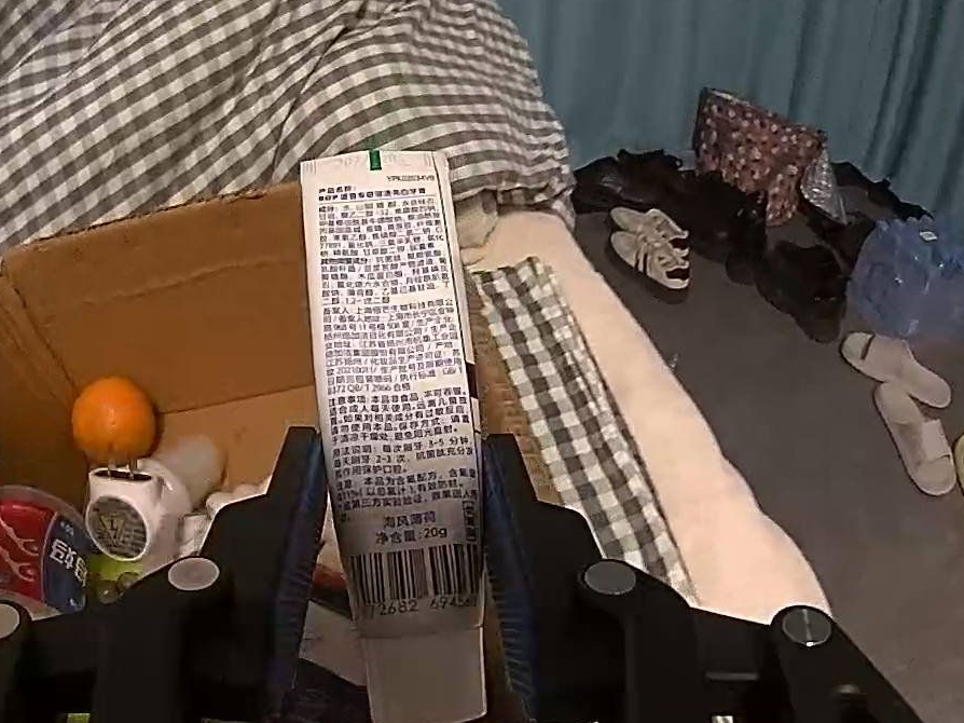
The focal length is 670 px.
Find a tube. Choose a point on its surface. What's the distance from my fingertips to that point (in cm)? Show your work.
Where the fingertips would meet: pixel (406, 460), depth ≈ 12.9 cm
Tube: pixel (397, 374), depth ≈ 11.9 cm
Forward = object depth − fingertip depth = 11.9 − 12.9 = -1.0 cm
Right of the fingertips ≈ -0.2 cm
Down from the fingertips ≈ -1.9 cm
Straight-line distance = √(forward² + right² + down²) = √((-1.0)² + (-0.2)² + (-1.9)²) = 2.2 cm
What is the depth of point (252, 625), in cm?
7.1
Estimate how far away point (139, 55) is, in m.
0.423
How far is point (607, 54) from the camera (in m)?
1.522
